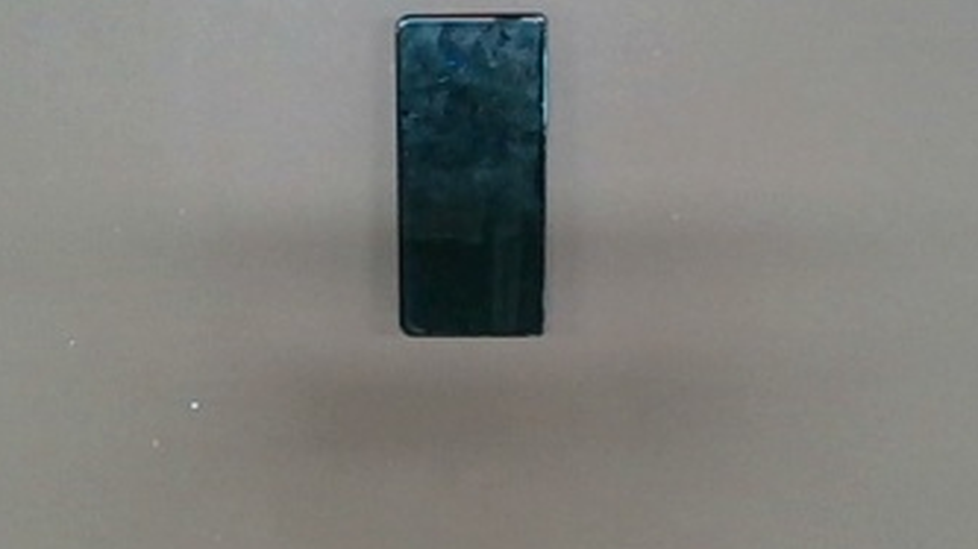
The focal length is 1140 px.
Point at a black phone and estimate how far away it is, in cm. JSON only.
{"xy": [471, 174], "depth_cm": 54.7}
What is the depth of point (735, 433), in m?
0.578
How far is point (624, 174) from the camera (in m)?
0.556
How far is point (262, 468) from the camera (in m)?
0.581
